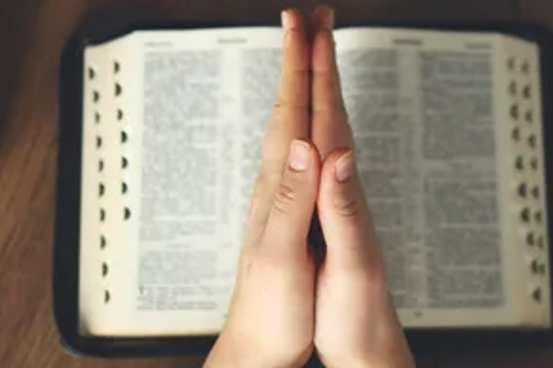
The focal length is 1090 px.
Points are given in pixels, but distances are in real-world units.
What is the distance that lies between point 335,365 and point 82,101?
222 mm

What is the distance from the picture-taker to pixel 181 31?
67cm

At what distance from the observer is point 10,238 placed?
2.18ft

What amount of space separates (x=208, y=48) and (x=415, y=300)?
0.20 metres

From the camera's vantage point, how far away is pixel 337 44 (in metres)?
0.66

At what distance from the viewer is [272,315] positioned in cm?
60

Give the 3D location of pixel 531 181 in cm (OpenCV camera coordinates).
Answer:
(16, 0, 66)

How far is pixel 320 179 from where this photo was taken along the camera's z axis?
1.94 ft

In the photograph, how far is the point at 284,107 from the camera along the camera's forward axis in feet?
2.01

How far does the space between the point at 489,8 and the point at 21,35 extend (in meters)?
0.29

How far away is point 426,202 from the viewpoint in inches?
25.8

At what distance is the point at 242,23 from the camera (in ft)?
2.22

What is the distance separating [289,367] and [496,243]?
0.15 m

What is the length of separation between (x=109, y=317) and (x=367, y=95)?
0.20 meters

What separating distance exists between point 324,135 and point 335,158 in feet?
0.11

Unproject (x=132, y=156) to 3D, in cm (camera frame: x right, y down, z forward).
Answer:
(-9, -2, 66)

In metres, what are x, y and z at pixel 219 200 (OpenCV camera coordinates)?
(-0.03, 0.01, 0.65)

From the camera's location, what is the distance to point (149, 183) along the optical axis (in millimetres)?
657
